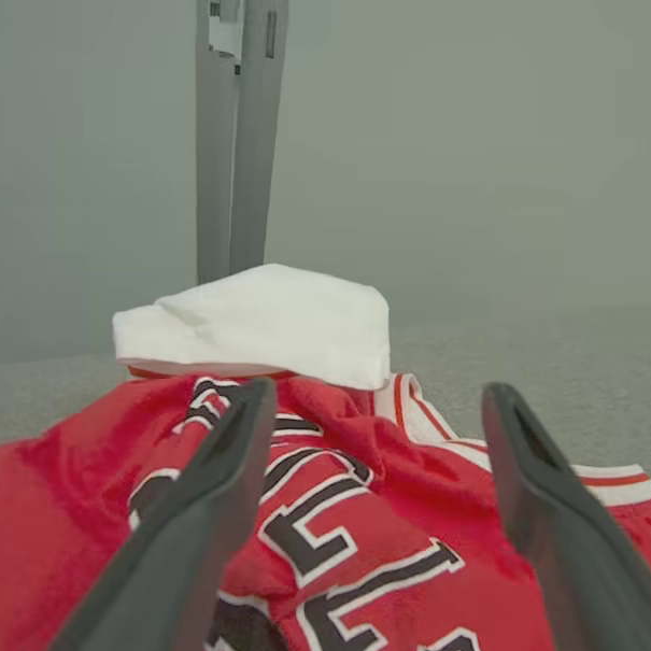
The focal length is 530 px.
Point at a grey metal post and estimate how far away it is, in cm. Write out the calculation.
Pixel: (239, 139)
Edge pixels: (195, 142), (274, 142)
Span in the image = 274 - 195 = 79 px
Physical span: about 7.6 cm
Distance from the camera = focal length * physical span / span in the image = 530 * 7.6 / 79 = 51.0 cm
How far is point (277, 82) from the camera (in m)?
0.481
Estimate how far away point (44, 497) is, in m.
0.166
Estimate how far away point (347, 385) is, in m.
0.220
